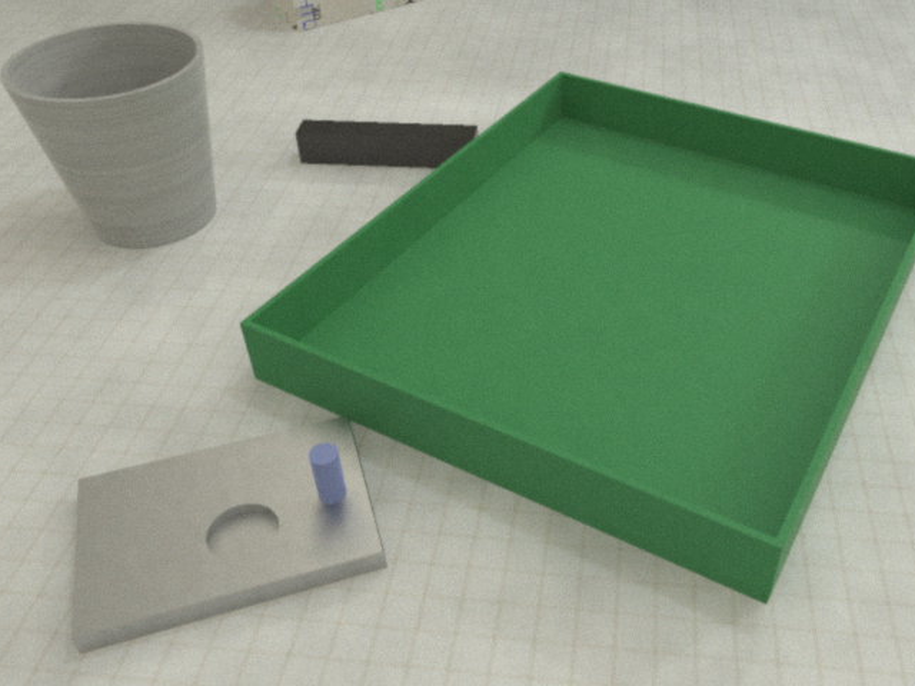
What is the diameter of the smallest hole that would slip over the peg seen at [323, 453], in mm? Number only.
10
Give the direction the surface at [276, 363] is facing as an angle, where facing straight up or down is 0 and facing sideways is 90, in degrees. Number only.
90
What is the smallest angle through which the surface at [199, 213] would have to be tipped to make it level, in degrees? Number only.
81
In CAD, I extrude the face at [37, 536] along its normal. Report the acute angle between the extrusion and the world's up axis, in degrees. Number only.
0
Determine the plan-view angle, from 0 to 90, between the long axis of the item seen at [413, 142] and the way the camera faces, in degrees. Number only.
79
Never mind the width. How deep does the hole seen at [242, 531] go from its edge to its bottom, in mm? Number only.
4
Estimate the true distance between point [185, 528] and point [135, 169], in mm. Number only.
197
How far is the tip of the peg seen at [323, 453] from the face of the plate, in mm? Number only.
22
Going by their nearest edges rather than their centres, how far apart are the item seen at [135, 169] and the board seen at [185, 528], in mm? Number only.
160
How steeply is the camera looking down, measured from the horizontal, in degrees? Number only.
41
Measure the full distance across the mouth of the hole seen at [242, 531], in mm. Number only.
25
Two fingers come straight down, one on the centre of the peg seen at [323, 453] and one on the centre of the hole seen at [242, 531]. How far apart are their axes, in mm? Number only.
34
